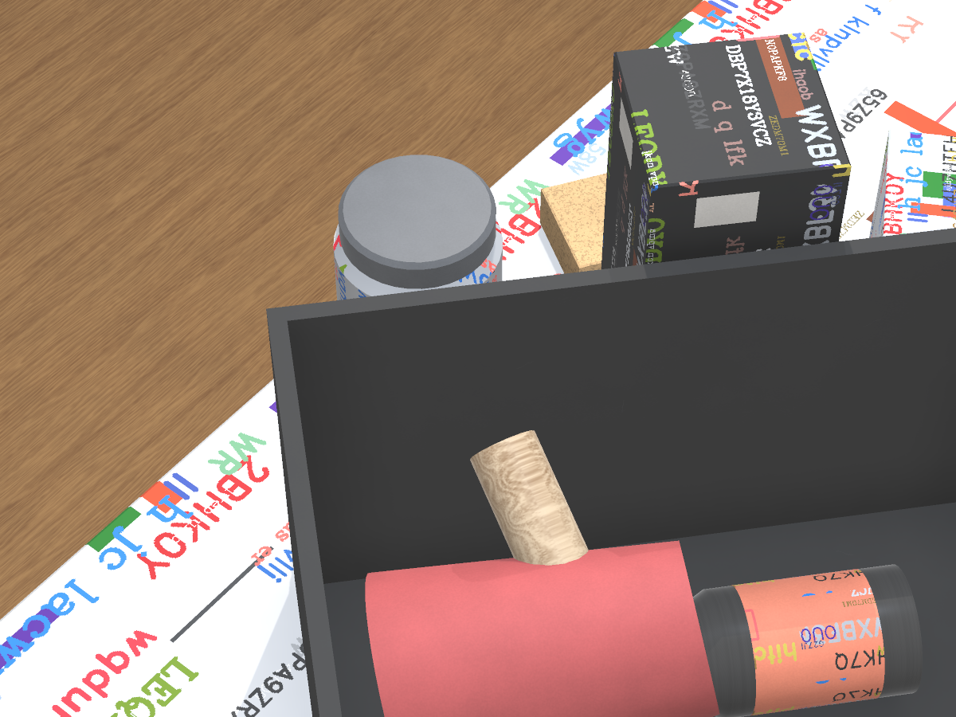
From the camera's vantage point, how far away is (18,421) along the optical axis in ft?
7.189

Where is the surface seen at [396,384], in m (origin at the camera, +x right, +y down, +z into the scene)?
(-0.031, 0.010, 0.885)

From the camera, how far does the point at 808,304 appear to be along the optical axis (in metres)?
0.887

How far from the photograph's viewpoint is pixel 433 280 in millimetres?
906

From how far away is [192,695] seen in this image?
0.948 metres

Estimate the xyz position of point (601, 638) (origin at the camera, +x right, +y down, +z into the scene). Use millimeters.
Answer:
(41, 94, 796)

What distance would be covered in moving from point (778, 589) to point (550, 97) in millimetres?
1592

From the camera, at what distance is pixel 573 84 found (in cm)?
247.9

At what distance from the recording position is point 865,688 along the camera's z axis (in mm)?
913

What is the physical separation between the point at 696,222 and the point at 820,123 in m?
0.058

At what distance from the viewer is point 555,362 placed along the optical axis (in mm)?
890

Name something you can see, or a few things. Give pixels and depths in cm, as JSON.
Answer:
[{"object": "bottle", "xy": [811, 640], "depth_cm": 90.3}]

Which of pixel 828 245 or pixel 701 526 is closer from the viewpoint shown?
pixel 828 245

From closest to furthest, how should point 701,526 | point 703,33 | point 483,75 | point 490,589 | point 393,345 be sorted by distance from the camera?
point 490,589 → point 393,345 → point 701,526 → point 703,33 → point 483,75

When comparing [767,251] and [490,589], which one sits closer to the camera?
[490,589]

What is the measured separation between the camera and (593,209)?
1.085m

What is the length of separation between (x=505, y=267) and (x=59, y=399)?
118.6 cm

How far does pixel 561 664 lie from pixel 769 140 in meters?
0.210
